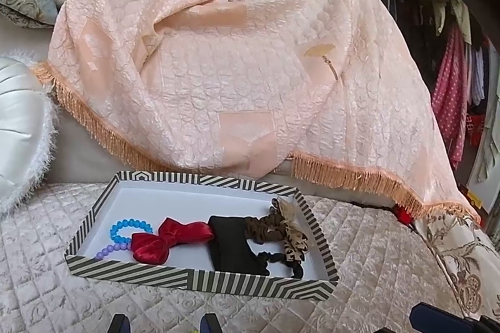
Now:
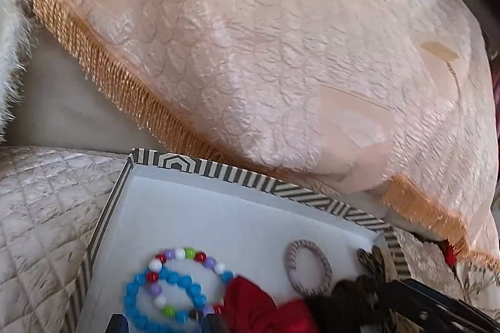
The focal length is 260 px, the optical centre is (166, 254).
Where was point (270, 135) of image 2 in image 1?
[190, 151]
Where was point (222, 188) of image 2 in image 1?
[168, 186]
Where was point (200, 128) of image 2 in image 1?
[153, 156]
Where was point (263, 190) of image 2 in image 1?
[192, 183]
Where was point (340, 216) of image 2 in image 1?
[251, 190]
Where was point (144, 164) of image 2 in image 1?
[125, 179]
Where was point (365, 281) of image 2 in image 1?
[265, 219]
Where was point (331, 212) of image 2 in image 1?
[244, 188]
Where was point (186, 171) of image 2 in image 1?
[147, 180]
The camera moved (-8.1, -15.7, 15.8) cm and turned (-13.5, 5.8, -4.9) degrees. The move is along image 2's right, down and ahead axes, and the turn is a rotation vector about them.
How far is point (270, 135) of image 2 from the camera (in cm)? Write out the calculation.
In image 1: (190, 151)
Lens distortion: too large to triangulate
Depth by eye ≈ 21.9 cm
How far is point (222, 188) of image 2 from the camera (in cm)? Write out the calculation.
In image 1: (168, 186)
Lens distortion: small
With the camera's turn undone = (168, 186) rotated by (13.5, -5.8, 4.9) degrees = (150, 114)
Shift in y = 114 − 188 = -74 px
Pixels from centre = 114 − 254 = -140 px
Depth = (focal length × move down − pixels from centre × move ahead) / shift = (260 × (-15.7) − (-140) × 15.8) / (-74) = (-4082 − (-2212)) / (-74) = -1870 / (-74) = 25.3 cm
